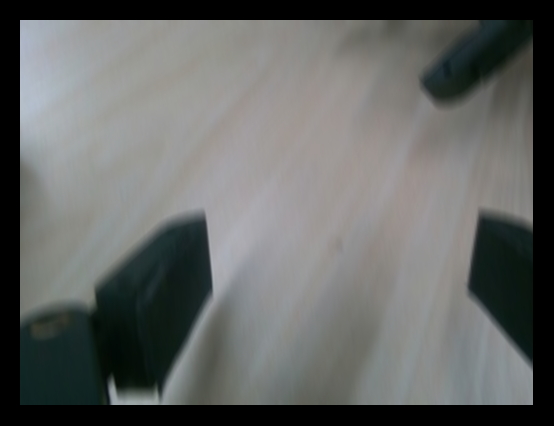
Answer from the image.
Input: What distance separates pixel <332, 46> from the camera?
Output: Along the camera's viewing axis, pixel <332, 46> is 8.0 in out.
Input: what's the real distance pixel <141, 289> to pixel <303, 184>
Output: Taking depth into account, pixel <141, 289> and pixel <303, 184> are 3.8 in apart.
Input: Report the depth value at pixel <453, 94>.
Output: The camera's distance to pixel <453, 94> comes out to 5.4 in.
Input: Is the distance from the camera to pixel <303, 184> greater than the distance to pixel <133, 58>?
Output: no
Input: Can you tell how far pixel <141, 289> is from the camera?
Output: The estimated depth of pixel <141, 289> from the camera is 2.6 in.
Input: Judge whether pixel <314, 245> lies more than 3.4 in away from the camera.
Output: yes
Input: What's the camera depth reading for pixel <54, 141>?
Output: The camera's distance to pixel <54, 141> comes out to 6.1 in.
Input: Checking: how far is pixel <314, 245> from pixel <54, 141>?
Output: Pixel <314, 245> and pixel <54, 141> sit about 4.6 in from each other.
